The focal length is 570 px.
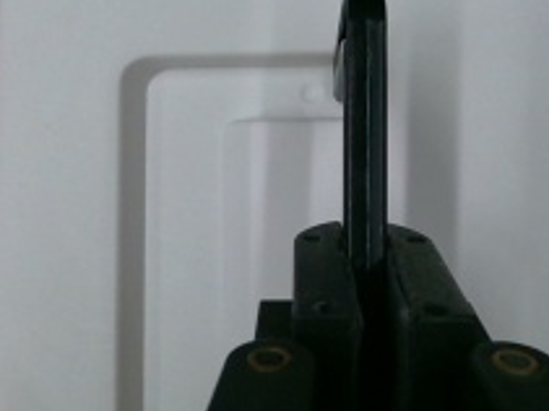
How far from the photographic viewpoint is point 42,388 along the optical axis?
13.9 cm

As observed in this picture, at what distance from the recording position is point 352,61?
9.1 cm

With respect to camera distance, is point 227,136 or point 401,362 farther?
point 227,136

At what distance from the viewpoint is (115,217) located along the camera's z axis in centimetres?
14.6

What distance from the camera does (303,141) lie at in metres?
0.140

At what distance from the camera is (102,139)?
14.8 cm

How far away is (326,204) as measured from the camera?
13.8 cm

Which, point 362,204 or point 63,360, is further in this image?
point 63,360

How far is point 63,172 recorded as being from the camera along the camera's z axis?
147 mm

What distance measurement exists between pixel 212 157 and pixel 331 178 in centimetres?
3.1

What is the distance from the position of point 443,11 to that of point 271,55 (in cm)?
4.3

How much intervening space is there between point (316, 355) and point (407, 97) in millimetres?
81

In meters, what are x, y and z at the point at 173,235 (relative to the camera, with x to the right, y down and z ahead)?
(-0.026, 0.008, 0.146)

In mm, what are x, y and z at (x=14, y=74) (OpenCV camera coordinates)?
(-67, -34, 151)

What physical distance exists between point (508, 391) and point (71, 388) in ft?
0.363

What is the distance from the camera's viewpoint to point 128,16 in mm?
149

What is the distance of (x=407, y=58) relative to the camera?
0.137m

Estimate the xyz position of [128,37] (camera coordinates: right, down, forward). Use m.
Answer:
(-0.037, -0.043, 0.149)

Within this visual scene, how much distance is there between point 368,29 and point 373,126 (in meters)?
0.015

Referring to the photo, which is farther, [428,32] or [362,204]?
[428,32]

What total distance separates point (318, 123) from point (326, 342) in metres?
0.074
